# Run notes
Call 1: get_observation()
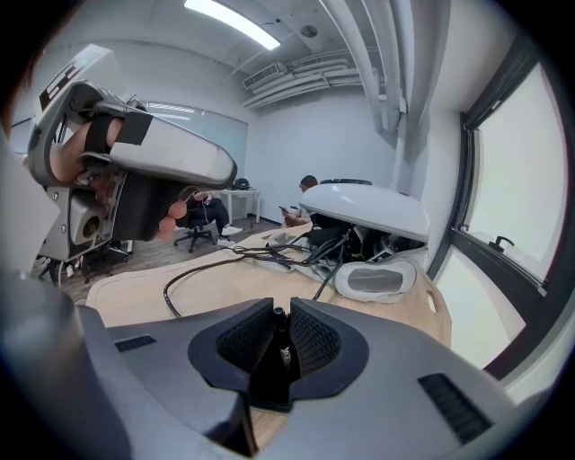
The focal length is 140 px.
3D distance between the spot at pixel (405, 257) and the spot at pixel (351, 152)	215.6 cm.
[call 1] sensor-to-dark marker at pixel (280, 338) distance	9.6 cm.
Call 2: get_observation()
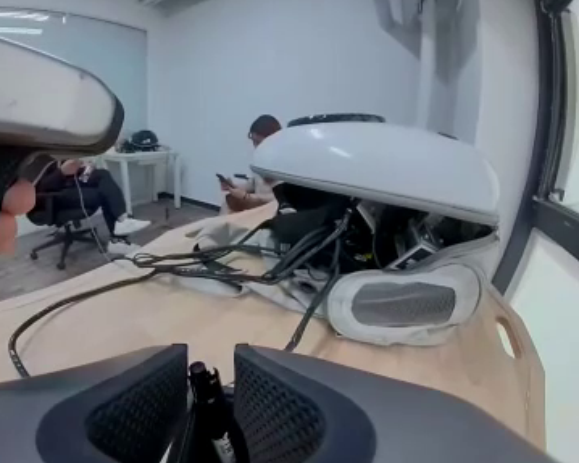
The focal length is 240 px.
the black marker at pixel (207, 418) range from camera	9.3 cm.
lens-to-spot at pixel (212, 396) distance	9.5 cm.
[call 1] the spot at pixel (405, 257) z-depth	23.6 cm.
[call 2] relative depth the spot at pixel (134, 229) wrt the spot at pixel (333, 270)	118.4 cm.
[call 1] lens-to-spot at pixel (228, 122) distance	230.5 cm.
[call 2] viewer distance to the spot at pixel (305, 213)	36.1 cm.
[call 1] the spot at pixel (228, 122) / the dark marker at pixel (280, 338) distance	347.4 cm.
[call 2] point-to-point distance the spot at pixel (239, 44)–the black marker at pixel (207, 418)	281.0 cm.
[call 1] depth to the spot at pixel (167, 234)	9.5 cm.
